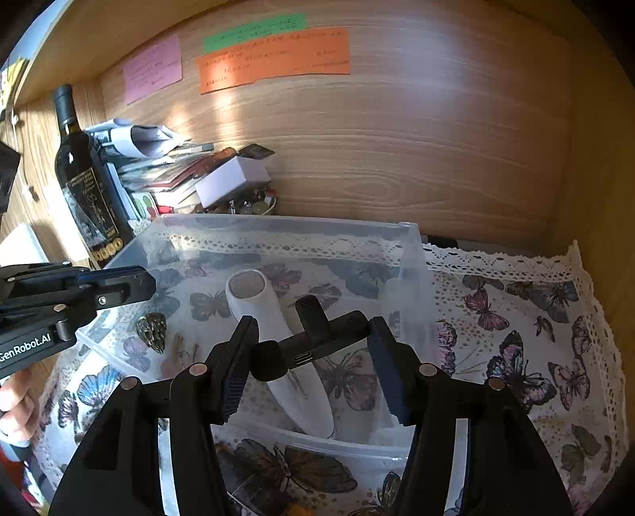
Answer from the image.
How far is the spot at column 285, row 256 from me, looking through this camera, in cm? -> 27.5 cm
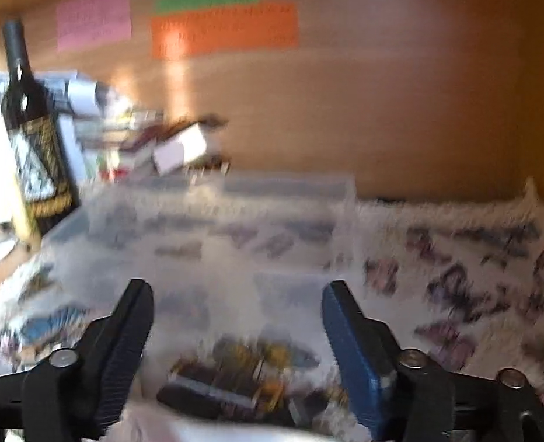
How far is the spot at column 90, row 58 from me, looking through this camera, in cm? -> 46.4 cm
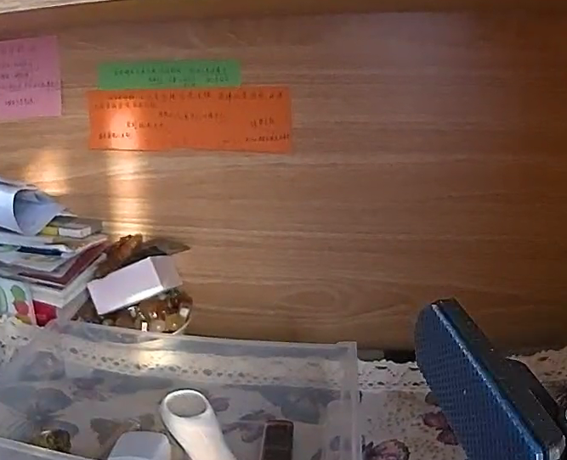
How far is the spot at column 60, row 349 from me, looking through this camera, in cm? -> 44.8 cm
